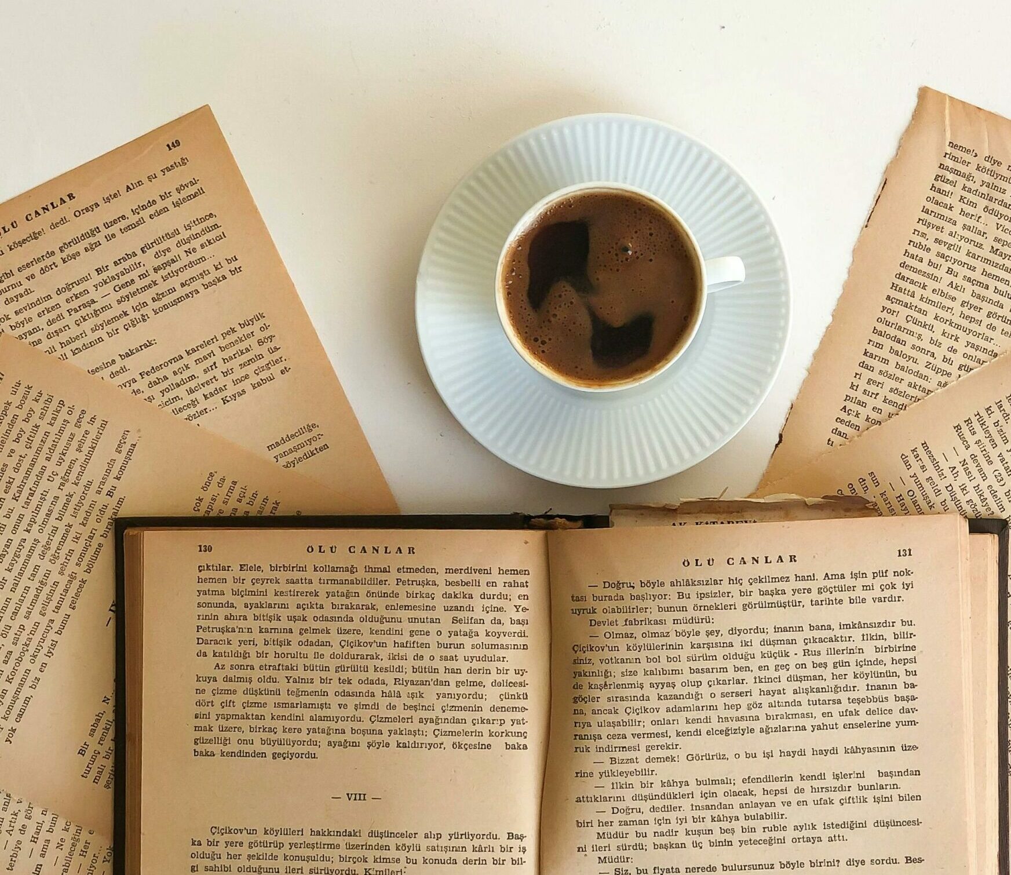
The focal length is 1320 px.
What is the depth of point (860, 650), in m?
0.42
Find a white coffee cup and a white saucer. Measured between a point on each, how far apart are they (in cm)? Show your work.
White coffee cup: at (704, 271), depth: about 41.2 cm
White saucer: at (625, 414), depth: about 43.3 cm
Gap across the image: about 5.0 cm
Depth gap = 43.3 - 41.2 = 2.1 cm
Total distance = sqrt(gap across the image^2 + depth gap^2) = sqrt(5.0^2 + 2.1^2) = 5.4 cm
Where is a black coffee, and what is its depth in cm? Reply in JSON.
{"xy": [601, 286], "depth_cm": 42.1}
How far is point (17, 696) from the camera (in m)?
0.44
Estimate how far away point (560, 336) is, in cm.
42.1
